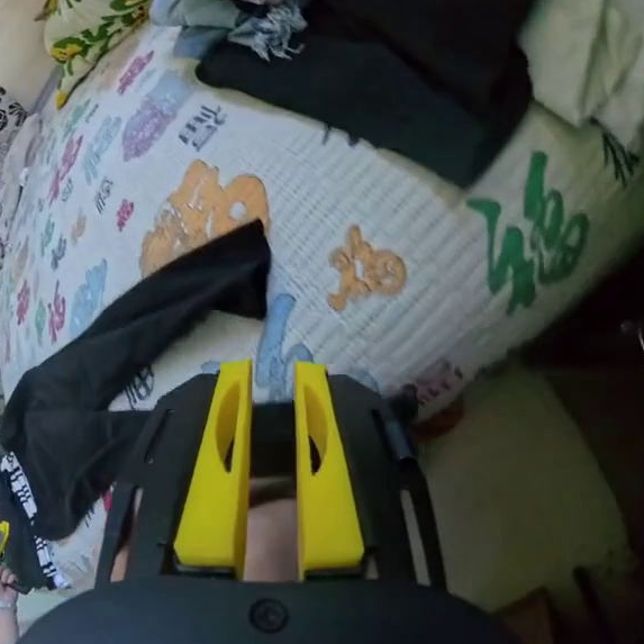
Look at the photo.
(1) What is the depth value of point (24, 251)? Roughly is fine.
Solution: 699 millimeters
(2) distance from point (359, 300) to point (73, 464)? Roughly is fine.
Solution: 494 millimeters
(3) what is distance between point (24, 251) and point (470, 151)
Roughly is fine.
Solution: 1144 millimeters
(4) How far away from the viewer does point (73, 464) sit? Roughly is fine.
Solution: 361 millimeters
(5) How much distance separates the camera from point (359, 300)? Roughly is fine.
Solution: 228 millimeters
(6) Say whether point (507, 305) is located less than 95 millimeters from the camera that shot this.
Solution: No
